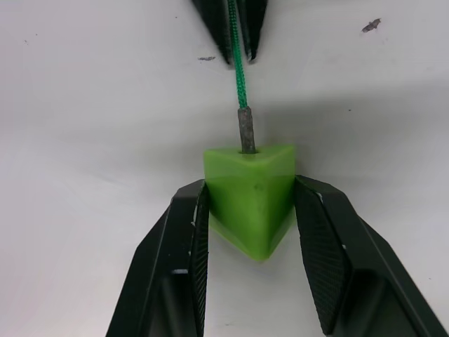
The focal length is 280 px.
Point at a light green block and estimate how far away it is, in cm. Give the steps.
Position in the image: (249, 193)
Endpoints: (249, 154), (255, 259)
Span in the image = √((255 − 249)² + (259 − 154)²) = 105 px
Physical span ≈ 3.2 cm
Depth = focal length × physical span / span in the image = 280 × 3.2 / 105 = 8.5 cm
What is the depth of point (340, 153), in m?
0.094
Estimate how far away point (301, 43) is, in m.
0.093
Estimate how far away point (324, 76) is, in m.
0.093
